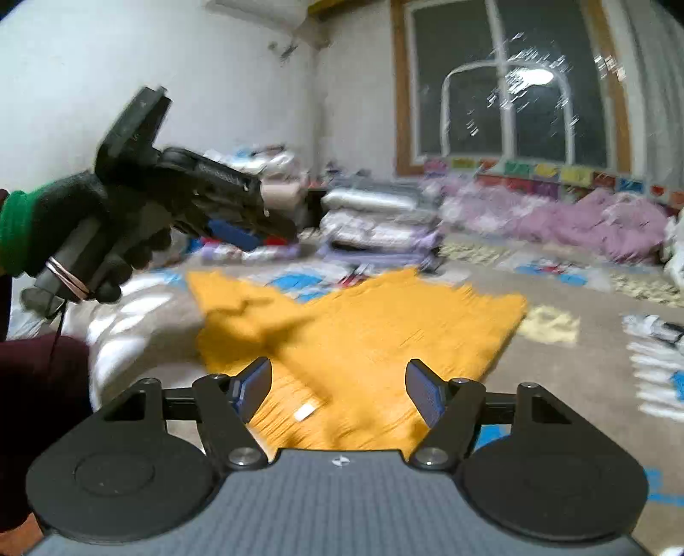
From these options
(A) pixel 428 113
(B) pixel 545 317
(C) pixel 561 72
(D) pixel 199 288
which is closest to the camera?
(B) pixel 545 317

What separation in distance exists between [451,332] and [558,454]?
266 millimetres

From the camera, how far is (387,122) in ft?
6.633

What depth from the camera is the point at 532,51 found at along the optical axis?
123.0 centimetres

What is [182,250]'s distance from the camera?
708 mm

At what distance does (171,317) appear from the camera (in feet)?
1.230

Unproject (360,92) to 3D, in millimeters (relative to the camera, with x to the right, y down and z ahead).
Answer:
(173, -1489, 2097)

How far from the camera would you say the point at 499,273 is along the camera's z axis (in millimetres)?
622

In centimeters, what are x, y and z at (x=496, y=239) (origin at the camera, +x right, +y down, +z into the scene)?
(66.3, -20.3, 120.9)

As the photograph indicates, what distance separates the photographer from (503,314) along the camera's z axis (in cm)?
34.5

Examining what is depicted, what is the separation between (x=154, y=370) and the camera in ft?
0.845

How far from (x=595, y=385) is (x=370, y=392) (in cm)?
21.8

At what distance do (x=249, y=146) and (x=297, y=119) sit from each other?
1.663ft

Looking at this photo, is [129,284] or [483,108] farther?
[483,108]

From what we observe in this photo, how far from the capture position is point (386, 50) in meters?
1.853

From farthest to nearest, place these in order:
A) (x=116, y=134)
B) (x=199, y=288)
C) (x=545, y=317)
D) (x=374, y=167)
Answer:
(x=374, y=167), (x=199, y=288), (x=545, y=317), (x=116, y=134)

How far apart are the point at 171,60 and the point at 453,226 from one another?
1.961m

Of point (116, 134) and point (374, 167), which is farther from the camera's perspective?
point (374, 167)

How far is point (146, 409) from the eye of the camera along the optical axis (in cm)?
6.6

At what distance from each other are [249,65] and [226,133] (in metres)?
0.587

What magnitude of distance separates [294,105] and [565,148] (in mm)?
1945

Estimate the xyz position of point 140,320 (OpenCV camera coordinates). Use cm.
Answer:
(-26.1, 4.3, 36.2)

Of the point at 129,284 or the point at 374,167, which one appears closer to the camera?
the point at 129,284
